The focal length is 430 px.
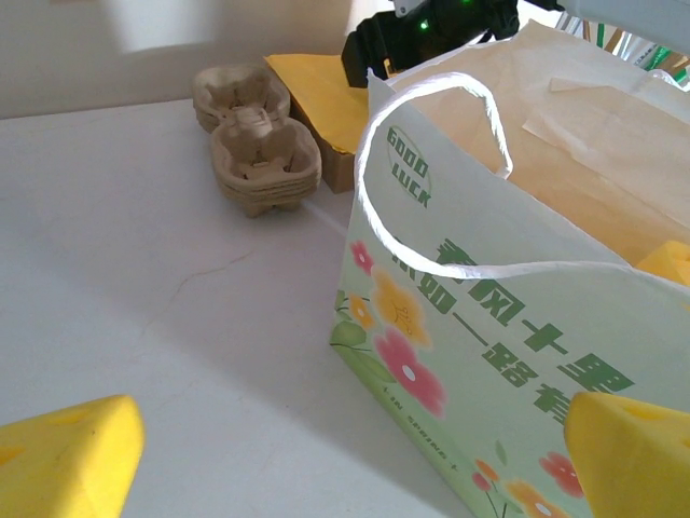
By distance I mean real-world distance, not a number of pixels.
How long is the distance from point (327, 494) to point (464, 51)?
0.991 feet

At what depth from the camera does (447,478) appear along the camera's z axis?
0.317m

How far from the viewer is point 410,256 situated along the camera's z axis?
118 mm

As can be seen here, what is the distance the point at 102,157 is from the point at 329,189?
265 millimetres

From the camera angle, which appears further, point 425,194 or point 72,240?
point 72,240

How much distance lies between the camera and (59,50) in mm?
498

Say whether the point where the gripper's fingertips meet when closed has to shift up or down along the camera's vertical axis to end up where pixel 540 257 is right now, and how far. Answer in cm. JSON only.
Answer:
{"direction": "up", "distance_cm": 3.5}

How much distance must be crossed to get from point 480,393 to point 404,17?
377mm

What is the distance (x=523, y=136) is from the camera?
0.252 metres

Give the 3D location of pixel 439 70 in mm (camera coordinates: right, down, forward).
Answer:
(45, -91, 204)

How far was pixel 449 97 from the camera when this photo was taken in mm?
227

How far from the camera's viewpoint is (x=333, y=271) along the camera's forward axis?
431 mm

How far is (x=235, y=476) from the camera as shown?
1.009 ft

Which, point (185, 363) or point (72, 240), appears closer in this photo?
point (185, 363)

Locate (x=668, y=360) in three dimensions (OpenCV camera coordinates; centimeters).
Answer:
(10.0, 3.2, 13.0)

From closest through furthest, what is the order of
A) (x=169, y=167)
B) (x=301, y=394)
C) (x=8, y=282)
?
1. (x=301, y=394)
2. (x=8, y=282)
3. (x=169, y=167)

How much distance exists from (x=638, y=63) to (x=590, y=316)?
0.511 metres

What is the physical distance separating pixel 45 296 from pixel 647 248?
45.8cm

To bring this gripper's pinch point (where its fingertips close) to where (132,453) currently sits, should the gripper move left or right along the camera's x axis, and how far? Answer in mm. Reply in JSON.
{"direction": "left", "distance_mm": 48}

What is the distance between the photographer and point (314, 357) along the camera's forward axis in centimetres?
37.2

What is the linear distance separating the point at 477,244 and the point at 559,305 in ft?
0.120

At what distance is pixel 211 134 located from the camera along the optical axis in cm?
43.2

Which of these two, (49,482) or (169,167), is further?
(169,167)

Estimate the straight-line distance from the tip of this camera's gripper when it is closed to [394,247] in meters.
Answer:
0.044

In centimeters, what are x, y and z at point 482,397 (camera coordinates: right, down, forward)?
(7.1, 7.2, 21.8)

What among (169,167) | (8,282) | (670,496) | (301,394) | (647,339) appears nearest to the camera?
(670,496)

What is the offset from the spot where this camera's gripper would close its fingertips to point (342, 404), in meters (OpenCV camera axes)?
(-0.004, 0.086, 0.256)
